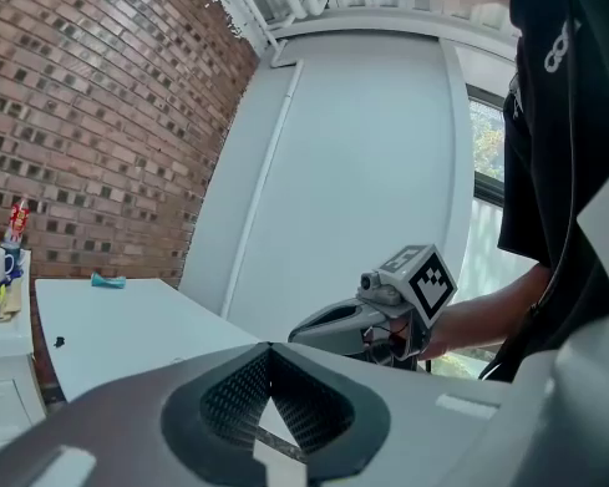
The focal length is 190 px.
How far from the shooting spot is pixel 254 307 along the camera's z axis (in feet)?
2.946

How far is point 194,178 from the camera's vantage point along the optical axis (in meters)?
0.967

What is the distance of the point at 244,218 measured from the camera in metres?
0.980

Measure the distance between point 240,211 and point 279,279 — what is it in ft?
1.432

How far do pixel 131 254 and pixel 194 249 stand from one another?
0.388 metres

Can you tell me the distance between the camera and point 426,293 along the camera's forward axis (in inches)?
7.18

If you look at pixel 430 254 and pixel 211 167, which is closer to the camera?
pixel 430 254

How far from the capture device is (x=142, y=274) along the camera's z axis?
2.520 ft

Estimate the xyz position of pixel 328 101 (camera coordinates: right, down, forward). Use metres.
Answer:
(0.159, -0.808, 0.951)

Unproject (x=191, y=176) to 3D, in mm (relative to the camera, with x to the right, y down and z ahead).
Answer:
(-642, -403, 937)

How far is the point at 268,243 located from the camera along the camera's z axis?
0.924 m

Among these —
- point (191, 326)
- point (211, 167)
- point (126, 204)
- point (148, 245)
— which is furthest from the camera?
point (211, 167)

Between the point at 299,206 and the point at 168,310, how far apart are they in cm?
73.8

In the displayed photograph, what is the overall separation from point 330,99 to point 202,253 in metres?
1.183

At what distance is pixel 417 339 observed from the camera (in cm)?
18.4

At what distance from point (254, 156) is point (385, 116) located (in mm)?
741

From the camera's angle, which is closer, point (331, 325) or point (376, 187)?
point (331, 325)

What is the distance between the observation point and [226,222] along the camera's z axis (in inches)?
39.64

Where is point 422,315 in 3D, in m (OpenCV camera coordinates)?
(0.126, 0.073, 0.179)

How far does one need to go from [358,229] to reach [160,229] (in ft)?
3.294

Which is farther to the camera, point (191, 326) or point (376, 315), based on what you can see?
point (191, 326)

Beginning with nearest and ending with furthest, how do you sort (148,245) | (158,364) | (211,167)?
(158,364), (148,245), (211,167)

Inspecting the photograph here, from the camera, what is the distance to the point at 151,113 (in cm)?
60.1
